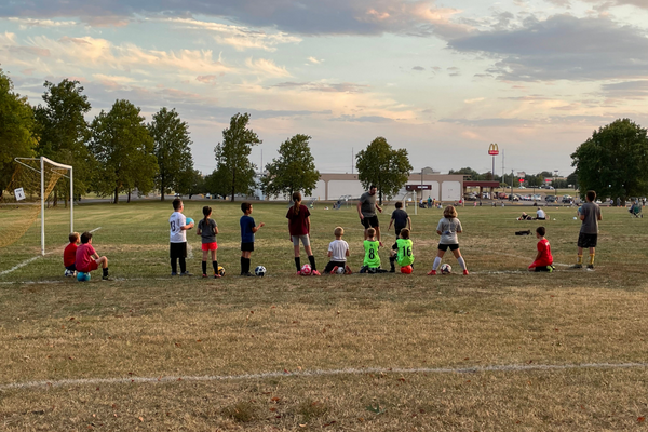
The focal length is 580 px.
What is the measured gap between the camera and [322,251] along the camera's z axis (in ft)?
60.5

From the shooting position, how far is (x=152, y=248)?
1878 centimetres

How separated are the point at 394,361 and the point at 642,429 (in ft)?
7.81

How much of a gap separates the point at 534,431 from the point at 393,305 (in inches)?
192

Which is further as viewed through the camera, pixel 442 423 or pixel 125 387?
pixel 125 387

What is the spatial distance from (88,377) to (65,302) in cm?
434

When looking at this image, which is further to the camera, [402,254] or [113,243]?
[113,243]

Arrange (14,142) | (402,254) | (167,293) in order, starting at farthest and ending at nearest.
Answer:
1. (14,142)
2. (402,254)
3. (167,293)

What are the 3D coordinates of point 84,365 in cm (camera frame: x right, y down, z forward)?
(-244, 152, 594)

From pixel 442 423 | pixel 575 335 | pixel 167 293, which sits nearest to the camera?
pixel 442 423

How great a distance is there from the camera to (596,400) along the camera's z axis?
4961 mm

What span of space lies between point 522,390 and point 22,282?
1016 cm

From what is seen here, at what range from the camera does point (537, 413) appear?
470 centimetres

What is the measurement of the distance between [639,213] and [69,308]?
49251mm

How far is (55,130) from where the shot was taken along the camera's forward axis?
7488 cm

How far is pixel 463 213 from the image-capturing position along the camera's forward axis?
181 feet

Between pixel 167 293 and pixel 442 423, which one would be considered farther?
pixel 167 293

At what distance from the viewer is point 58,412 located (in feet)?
15.5

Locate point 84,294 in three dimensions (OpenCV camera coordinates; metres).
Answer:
(-4.22, 1.38, 10.27)

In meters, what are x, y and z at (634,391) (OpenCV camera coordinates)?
(2.74, 1.55, 5.15)

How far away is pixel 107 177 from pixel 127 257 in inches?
2673

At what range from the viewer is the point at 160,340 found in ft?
22.8

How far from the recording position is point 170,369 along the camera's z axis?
5.81 metres
